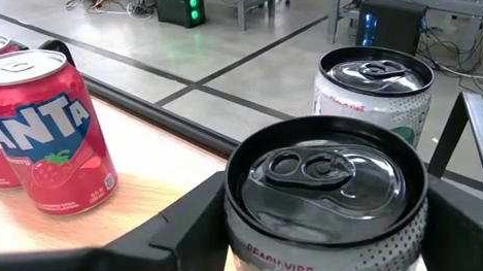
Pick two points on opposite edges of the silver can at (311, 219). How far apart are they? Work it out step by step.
Physical size ~ 5.1 cm
Edge pixels: (228, 219), (425, 219)
Size in pixels = 425 - 228 = 197 px
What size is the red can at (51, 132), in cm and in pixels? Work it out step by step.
Physical size ~ 12.9 cm
Edge pixels: (8, 54), (92, 206)
Size in pixels = sqrt((92 - 8)**2 + (206 - 54)**2) = 174 px
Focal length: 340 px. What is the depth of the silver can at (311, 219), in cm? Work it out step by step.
Distance from the camera = focal length * physical size / size in pixels = 340 * 5.1 / 197 = 8.8 cm
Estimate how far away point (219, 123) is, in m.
2.066
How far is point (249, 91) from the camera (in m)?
2.419
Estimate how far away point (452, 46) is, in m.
3.073
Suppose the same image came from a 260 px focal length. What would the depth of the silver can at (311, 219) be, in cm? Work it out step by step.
Distance from the camera = focal length * physical size / size in pixels = 260 * 5.1 / 197 = 6.7 cm
